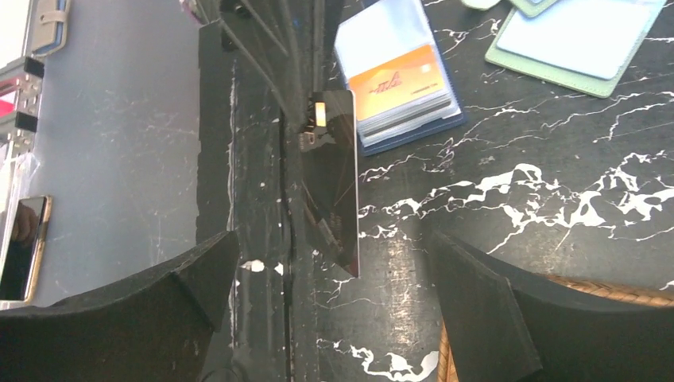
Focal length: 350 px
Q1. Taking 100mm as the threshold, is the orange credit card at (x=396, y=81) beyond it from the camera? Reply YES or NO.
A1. YES

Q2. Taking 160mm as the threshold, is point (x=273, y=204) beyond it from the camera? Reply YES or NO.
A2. YES

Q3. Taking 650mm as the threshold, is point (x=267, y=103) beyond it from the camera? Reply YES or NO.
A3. NO

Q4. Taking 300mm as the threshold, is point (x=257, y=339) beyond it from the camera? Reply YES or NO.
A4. YES

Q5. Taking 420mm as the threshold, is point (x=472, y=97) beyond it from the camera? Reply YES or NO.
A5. NO

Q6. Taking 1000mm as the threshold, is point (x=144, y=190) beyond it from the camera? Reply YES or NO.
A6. NO

